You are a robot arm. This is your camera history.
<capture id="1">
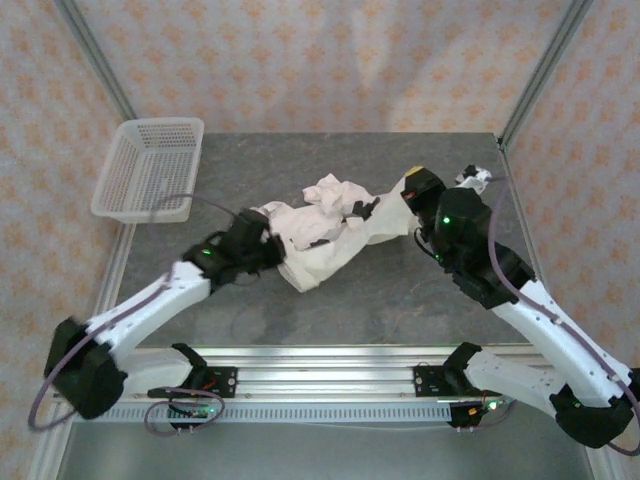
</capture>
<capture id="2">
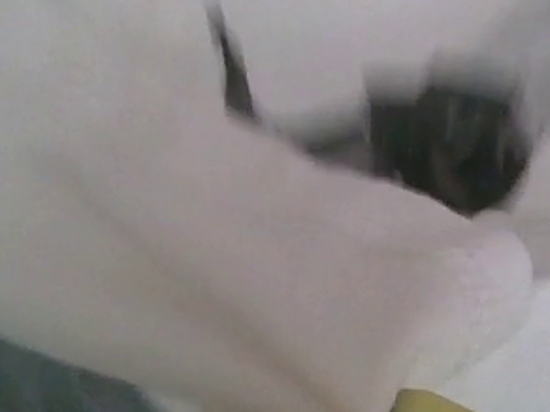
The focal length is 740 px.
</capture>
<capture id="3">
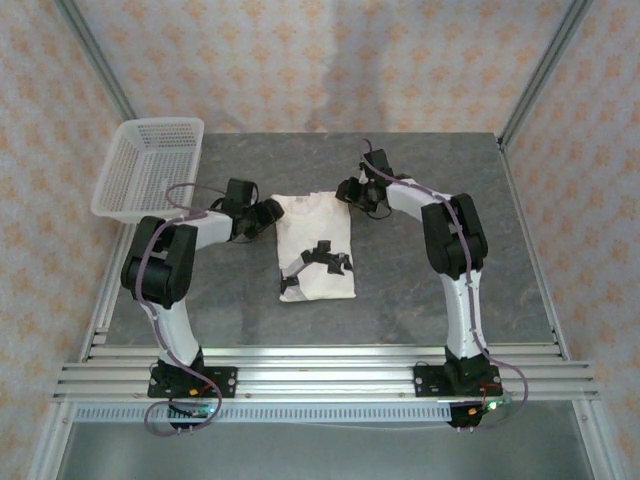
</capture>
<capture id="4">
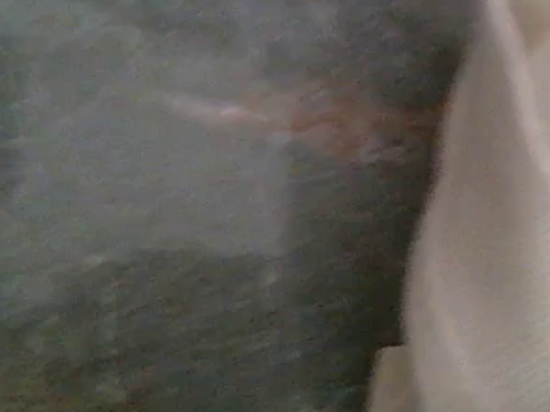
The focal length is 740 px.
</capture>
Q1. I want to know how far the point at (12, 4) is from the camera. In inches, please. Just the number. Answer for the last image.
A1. 3.4

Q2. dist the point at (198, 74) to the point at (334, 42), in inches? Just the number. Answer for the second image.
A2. 1.9

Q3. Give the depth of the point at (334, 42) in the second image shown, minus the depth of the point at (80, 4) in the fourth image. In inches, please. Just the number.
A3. 6.4

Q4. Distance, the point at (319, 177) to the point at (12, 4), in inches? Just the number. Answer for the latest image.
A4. 1.8

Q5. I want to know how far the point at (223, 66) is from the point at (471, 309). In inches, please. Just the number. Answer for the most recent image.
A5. 1.8

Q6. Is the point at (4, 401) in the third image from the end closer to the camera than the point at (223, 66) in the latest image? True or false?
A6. false

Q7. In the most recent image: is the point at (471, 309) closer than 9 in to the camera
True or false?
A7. true

